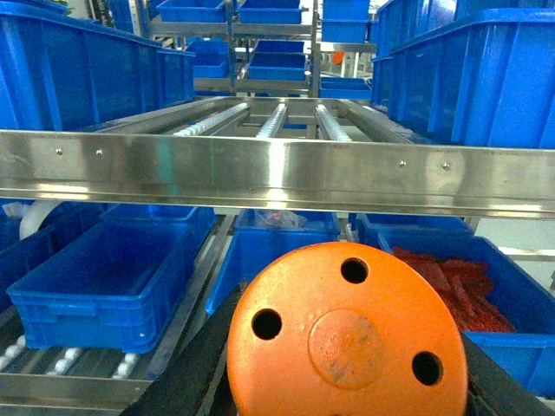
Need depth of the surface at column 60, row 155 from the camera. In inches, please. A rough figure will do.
19 in.
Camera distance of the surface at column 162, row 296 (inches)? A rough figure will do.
35 in.
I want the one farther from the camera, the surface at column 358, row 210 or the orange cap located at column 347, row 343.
The surface at column 358, row 210.
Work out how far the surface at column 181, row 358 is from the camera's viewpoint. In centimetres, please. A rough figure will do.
7 cm.
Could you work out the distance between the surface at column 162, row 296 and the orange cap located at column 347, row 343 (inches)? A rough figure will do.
36 in.
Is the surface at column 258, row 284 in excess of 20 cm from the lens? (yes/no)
No.
